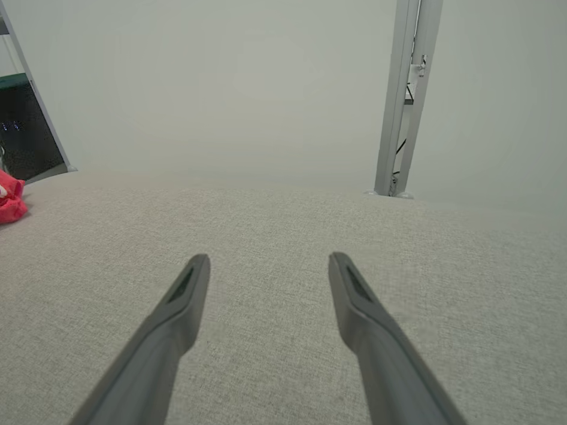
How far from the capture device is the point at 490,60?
468 mm

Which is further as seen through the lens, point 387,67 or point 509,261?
point 387,67

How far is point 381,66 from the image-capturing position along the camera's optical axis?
20.39 inches

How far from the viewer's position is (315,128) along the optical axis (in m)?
0.609

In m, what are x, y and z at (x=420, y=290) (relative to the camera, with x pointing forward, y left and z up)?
(0.227, -0.102, -0.058)

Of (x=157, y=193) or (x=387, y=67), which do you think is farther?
(x=387, y=67)

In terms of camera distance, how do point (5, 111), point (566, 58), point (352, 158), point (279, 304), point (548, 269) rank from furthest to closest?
point (5, 111)
point (352, 158)
point (566, 58)
point (548, 269)
point (279, 304)

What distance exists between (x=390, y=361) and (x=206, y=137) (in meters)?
0.693

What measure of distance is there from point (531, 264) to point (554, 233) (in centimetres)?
7.9

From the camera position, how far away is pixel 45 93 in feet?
2.518

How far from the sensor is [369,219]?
317 millimetres

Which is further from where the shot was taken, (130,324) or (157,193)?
(157,193)

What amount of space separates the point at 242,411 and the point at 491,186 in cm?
59.6

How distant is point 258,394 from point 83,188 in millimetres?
437

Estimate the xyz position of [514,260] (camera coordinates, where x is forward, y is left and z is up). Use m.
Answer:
(0.260, -0.196, -0.041)

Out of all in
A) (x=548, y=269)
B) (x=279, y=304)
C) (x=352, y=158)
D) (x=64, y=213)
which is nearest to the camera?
(x=279, y=304)

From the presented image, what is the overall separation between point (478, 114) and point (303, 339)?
51.5 centimetres

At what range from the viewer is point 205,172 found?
746 mm

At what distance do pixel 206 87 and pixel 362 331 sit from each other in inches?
25.82

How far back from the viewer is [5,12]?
669mm

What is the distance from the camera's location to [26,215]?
37.7cm

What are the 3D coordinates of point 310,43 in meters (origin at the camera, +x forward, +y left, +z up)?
(0.530, -0.048, 0.305)

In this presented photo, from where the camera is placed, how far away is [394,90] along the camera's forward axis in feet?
1.736
